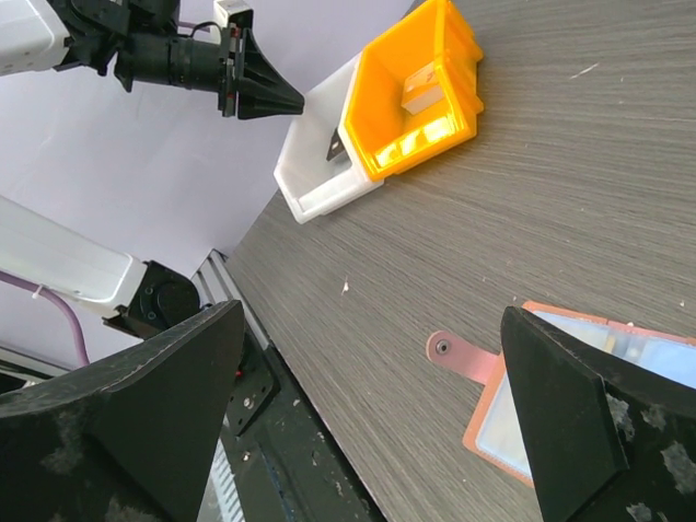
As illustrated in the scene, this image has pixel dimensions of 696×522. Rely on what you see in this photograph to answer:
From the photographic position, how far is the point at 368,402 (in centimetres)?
38.0

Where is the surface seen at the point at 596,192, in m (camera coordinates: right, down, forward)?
(0.174, -0.048, 0.319)

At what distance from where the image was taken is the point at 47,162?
671 millimetres

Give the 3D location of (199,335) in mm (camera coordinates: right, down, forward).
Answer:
(-37, 19, 120)

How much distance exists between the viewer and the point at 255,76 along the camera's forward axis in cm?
56.0

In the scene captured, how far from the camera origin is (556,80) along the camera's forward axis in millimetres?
407

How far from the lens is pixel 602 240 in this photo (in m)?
0.298

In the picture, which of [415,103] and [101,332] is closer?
[415,103]

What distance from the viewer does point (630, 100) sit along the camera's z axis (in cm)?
33.6

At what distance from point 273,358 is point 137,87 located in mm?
442

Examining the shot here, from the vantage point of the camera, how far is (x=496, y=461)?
27.1 cm

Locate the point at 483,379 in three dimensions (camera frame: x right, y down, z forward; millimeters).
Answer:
(90, 79, 309)

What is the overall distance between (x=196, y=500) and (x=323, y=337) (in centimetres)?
35.0

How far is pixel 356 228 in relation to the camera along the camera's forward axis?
526 mm

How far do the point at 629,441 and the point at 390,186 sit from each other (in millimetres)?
459

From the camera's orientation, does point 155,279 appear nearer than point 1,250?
No

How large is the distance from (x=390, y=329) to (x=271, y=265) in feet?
0.893

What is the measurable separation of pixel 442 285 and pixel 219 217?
1.684ft

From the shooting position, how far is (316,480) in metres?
0.378

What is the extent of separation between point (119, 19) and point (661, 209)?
517 millimetres

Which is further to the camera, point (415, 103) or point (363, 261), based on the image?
point (415, 103)

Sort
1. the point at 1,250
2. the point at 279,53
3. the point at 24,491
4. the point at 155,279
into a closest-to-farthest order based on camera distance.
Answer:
the point at 24,491, the point at 1,250, the point at 155,279, the point at 279,53

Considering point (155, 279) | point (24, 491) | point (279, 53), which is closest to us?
point (24, 491)
